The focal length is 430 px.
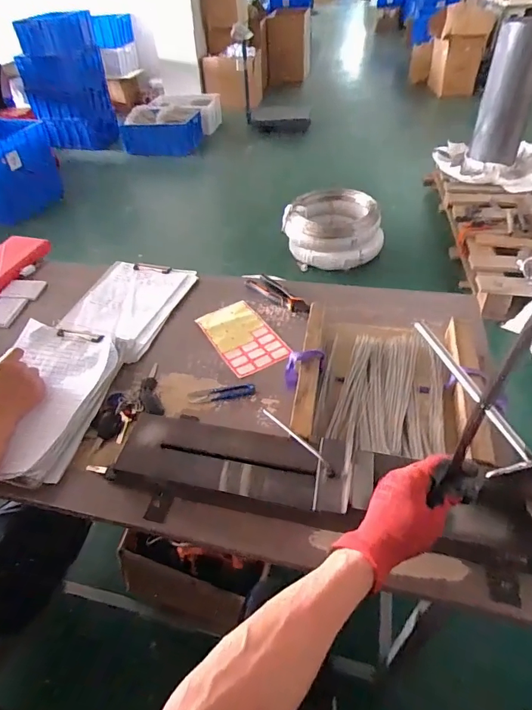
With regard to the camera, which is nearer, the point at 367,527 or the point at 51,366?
the point at 367,527

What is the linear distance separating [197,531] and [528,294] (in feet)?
5.001

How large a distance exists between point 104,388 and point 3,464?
18.4cm

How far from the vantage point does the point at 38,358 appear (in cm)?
74.8

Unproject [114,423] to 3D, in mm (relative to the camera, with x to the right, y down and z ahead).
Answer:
(-242, 109, 679)

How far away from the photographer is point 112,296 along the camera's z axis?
0.912 m

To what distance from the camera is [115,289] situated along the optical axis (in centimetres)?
92.6

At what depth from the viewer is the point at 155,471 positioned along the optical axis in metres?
0.608

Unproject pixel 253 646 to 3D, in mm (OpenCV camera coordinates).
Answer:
(-12, 244, 372)

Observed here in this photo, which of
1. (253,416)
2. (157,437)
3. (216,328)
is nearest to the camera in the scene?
(157,437)

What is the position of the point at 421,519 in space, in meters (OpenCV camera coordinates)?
(0.157, 0.168, 0.460)

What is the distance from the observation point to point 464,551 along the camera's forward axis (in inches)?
21.22

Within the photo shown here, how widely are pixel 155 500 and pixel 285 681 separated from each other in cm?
30.0

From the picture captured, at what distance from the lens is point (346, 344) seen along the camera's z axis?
778 mm

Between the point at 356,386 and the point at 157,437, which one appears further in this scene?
the point at 356,386

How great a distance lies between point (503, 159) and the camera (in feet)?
6.922

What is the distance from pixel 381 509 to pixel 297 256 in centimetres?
162.5

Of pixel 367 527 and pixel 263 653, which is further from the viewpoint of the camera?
pixel 367 527

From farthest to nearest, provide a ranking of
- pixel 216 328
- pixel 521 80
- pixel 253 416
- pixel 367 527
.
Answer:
pixel 521 80, pixel 216 328, pixel 253 416, pixel 367 527

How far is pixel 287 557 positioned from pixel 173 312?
0.516m

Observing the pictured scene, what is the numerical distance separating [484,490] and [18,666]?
0.756 meters

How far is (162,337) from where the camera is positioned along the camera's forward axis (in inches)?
32.83

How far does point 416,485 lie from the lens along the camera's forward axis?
0.465 metres
